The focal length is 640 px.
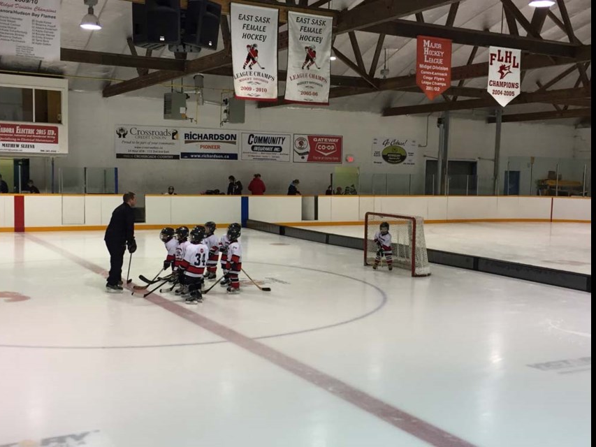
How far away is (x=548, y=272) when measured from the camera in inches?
398

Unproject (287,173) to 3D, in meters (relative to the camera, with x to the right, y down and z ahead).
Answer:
(-0.39, -1.86, 23.92)

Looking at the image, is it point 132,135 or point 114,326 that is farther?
point 132,135

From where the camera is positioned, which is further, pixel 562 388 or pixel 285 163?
pixel 285 163

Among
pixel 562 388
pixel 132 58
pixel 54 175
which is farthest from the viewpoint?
pixel 54 175

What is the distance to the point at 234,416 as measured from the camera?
4196 millimetres

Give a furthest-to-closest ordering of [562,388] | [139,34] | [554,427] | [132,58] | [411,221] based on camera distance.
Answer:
[132,58], [411,221], [139,34], [562,388], [554,427]

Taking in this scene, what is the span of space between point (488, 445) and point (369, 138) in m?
22.2

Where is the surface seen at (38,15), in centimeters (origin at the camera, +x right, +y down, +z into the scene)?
(-358, -287, 884)

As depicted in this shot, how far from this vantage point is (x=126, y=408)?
14.2 feet

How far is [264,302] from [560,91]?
16.6 m

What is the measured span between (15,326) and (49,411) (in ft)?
9.17

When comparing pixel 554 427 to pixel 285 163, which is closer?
pixel 554 427

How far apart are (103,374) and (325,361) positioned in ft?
6.10

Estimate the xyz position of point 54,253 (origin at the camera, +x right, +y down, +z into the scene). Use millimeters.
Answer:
(-4874, 608, 12817)

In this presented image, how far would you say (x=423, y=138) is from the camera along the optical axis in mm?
26600

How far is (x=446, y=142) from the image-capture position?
2550 centimetres

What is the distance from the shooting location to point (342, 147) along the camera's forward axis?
2492 cm

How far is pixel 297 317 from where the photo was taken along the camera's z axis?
745 centimetres

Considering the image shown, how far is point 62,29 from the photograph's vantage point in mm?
16021

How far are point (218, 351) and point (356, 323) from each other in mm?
1906

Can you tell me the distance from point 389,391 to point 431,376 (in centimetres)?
60

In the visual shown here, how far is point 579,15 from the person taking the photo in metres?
18.1
